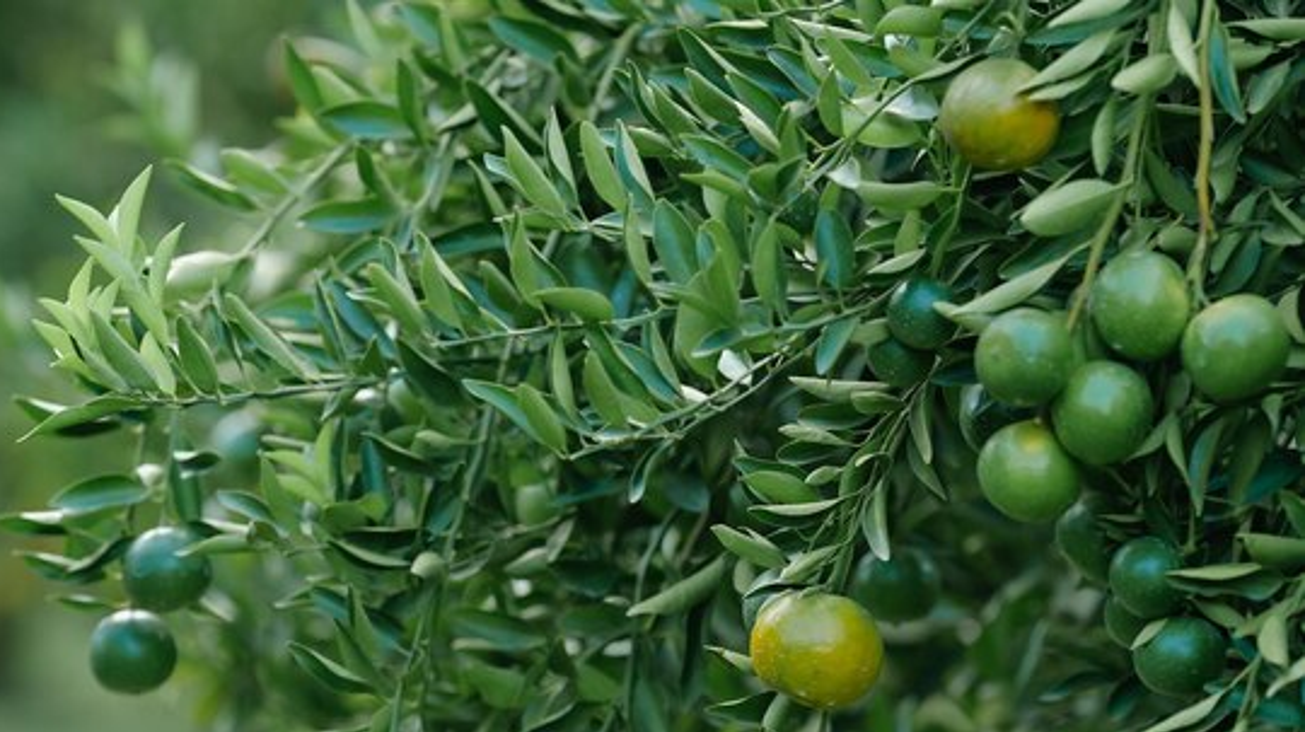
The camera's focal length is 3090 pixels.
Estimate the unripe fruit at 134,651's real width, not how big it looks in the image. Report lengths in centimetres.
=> 4 cm
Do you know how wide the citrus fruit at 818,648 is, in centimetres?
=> 5 cm
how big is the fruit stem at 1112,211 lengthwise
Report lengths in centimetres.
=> 9 cm
